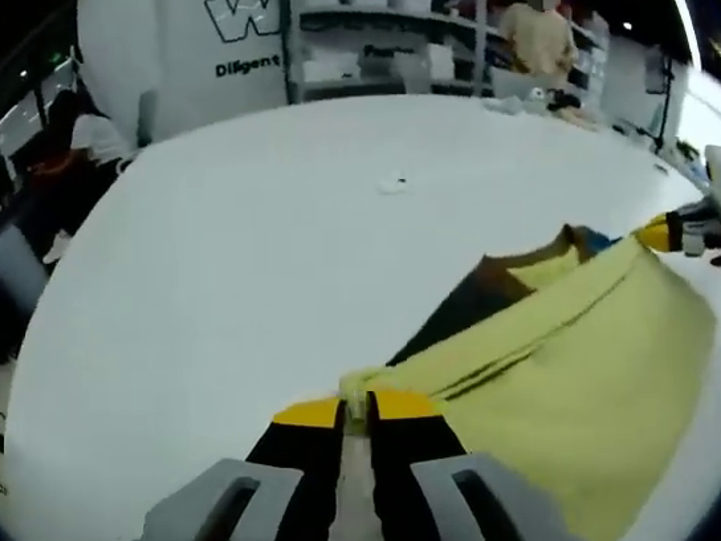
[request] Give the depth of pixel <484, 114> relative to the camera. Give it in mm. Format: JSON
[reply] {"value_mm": 627}
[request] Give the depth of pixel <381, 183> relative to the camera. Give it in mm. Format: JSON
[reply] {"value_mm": 300}
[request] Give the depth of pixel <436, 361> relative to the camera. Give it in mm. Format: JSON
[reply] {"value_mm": 132}
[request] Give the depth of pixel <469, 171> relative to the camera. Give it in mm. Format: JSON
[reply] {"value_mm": 329}
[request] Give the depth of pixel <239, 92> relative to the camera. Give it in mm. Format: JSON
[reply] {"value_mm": 1802}
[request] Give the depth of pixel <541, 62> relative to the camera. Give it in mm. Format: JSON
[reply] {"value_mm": 1111}
